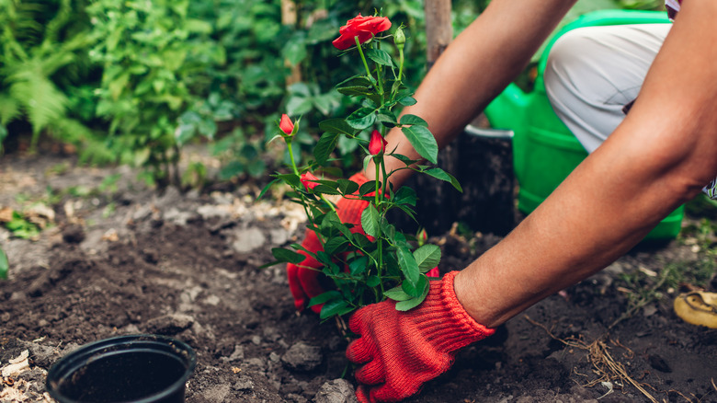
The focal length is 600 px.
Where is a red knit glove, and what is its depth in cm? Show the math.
Pixel: (313, 278)
Endpoints: (295, 305), (365, 177)
Size in pixels = √((365 - 295)² + (305 - 177)²) = 146 px
True size ≈ 20.5 cm
Distance from the camera = focal length · true size / size in pixels = 600 · 20.5 / 146 = 84.2 cm
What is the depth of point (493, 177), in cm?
113.5
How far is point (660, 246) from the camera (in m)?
1.148
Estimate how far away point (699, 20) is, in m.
0.569
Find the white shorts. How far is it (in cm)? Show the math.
Pixel: (600, 77)
Endpoints: (574, 134), (628, 26)
Size in pixels = √((628 - 574)² + (134 - 26)²) = 121 px
True size ≈ 18.7 cm
Distance from the camera = focal length · true size / size in pixels = 600 · 18.7 / 121 = 92.7 cm
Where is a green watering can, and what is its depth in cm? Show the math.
Pixel: (551, 133)
Endpoints: (529, 213), (578, 17)
Size in pixels = √((578 - 529)² + (213 - 17)²) = 202 px
True size ≈ 37.5 cm
Distance from the camera = focal length · true size / size in pixels = 600 · 37.5 / 202 = 111.4 cm
